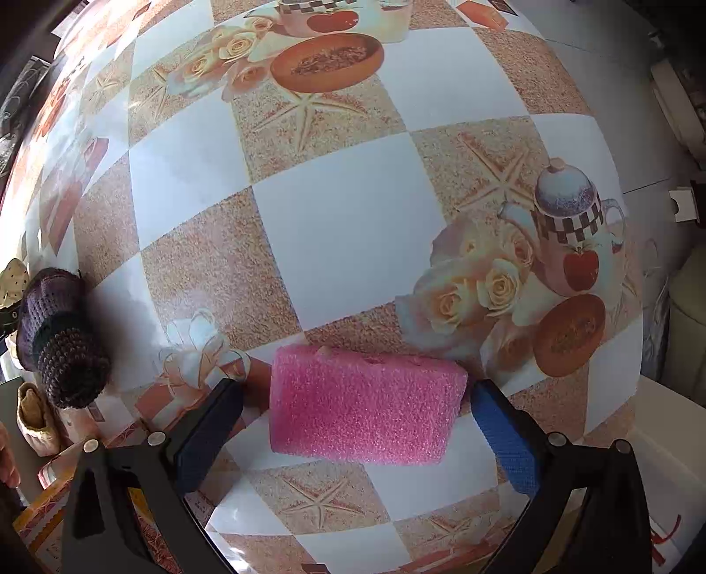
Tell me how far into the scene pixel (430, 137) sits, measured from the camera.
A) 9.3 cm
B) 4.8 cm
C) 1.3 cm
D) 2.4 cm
A) 9.3 cm
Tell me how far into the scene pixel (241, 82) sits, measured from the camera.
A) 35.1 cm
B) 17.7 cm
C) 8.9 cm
C) 8.9 cm
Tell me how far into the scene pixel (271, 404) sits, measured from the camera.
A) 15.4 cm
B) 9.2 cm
B) 9.2 cm
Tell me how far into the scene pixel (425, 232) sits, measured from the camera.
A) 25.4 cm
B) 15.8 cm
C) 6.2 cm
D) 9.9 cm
D) 9.9 cm
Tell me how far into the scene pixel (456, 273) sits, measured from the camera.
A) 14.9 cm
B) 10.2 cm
B) 10.2 cm
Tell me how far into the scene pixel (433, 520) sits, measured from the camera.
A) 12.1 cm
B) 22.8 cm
A) 12.1 cm
